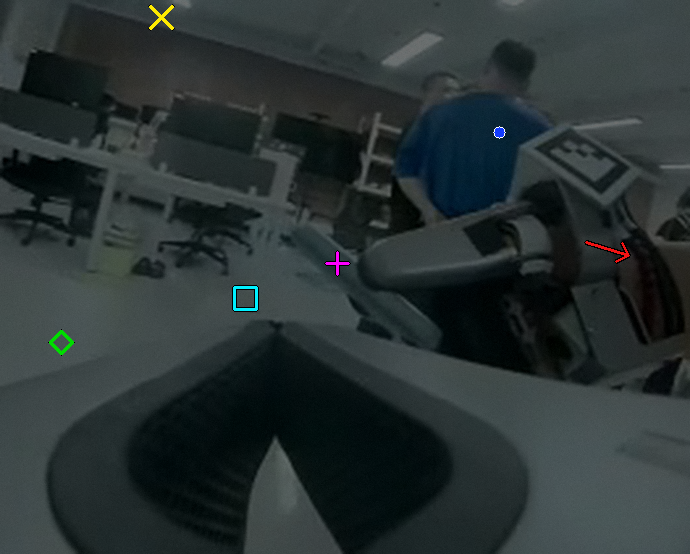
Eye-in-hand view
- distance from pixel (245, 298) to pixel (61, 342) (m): 2.4
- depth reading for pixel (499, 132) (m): 1.3
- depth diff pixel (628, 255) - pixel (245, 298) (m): -2.6
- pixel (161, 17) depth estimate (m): 3.7
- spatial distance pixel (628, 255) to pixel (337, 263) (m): 0.2
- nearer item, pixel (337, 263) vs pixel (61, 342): pixel (337, 263)
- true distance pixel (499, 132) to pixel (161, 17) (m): 4.4
